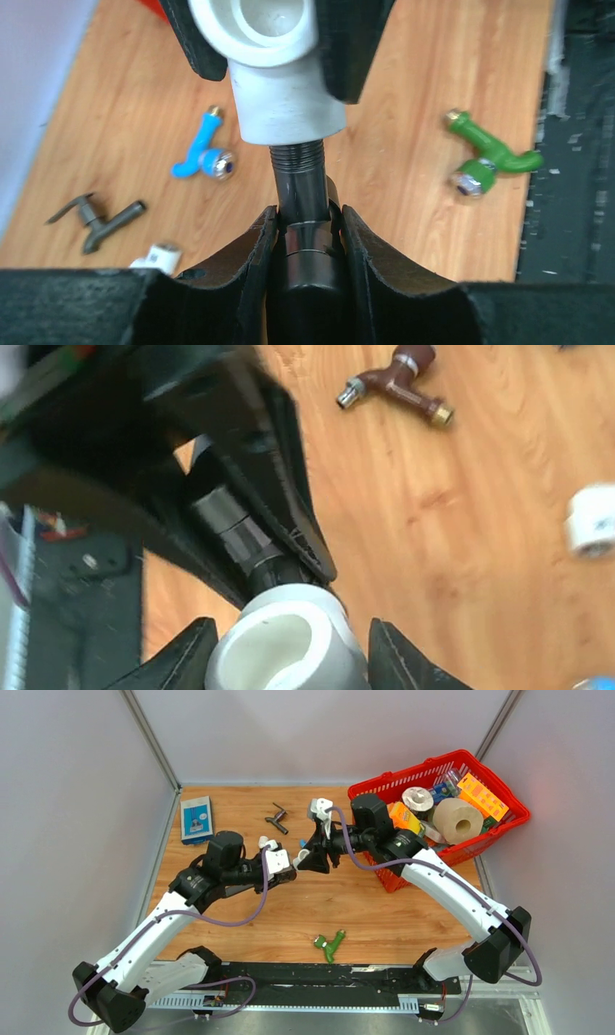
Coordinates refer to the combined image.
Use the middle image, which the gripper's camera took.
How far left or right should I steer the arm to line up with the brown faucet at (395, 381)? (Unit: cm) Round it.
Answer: right by 11 cm
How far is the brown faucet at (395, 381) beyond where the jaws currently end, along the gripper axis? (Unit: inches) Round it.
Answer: around 15 in
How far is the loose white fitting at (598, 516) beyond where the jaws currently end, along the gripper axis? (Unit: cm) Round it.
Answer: around 21 cm
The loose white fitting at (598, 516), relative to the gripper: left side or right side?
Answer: right
